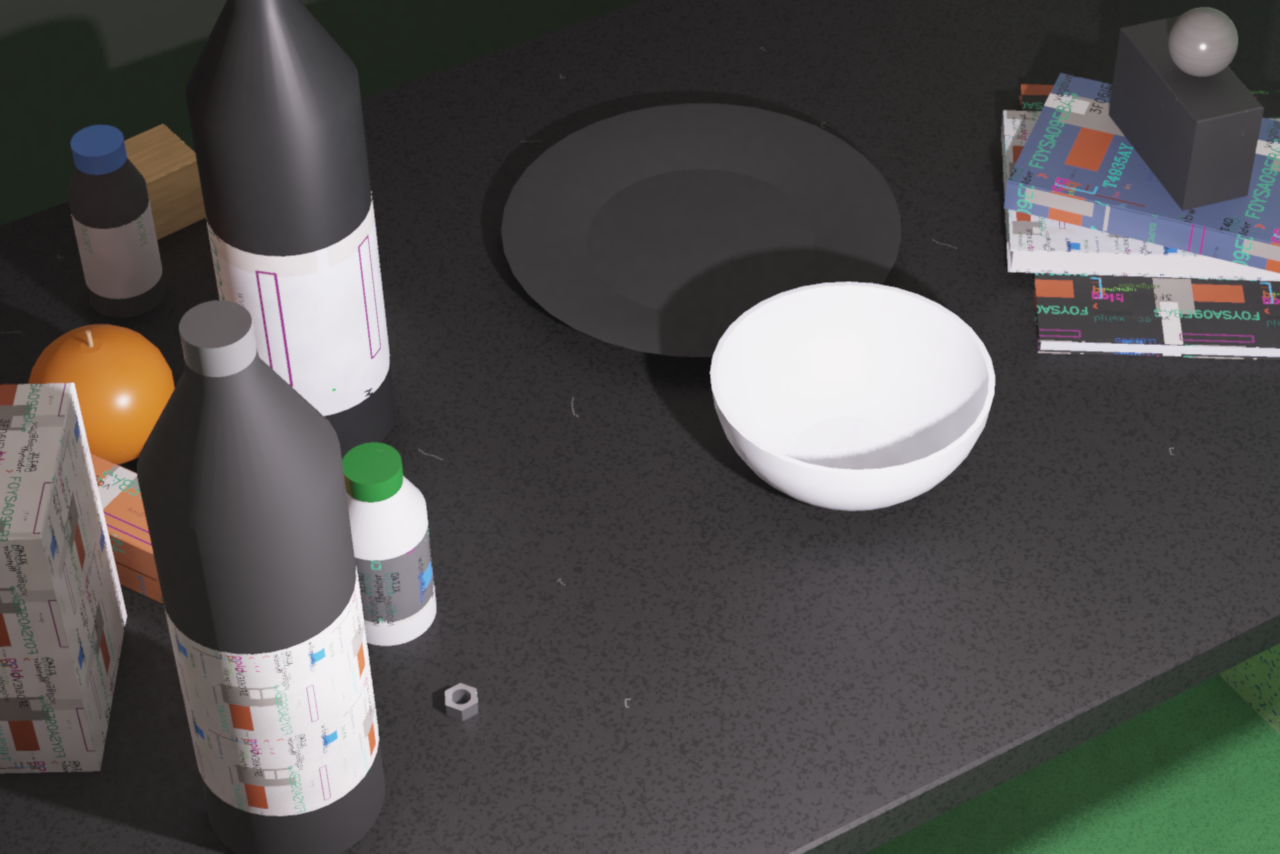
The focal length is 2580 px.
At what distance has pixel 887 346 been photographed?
146.7 cm

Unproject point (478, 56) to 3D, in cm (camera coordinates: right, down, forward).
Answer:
(-13.1, -30.1, 209.6)

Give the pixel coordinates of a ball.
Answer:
(1203, 41)

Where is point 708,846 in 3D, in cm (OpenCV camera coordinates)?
(3.3, 20.4, 125.4)

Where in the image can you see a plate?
(693, 222)

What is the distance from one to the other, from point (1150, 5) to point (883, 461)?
1.614 feet

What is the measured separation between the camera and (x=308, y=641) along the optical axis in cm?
114.8

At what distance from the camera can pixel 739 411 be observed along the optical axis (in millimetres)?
1438

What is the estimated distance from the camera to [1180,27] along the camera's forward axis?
1490mm

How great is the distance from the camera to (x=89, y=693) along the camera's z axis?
4.172ft

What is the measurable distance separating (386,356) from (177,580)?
338mm

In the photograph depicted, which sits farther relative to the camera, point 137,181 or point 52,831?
point 137,181

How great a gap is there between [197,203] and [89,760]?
1.428ft

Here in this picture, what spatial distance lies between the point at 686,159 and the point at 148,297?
1.142ft

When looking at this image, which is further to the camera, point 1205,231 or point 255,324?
point 1205,231

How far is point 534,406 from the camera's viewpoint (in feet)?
4.859

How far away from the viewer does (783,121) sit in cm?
164.5

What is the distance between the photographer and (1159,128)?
1.527 metres

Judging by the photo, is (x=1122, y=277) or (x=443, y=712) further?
(x=1122, y=277)
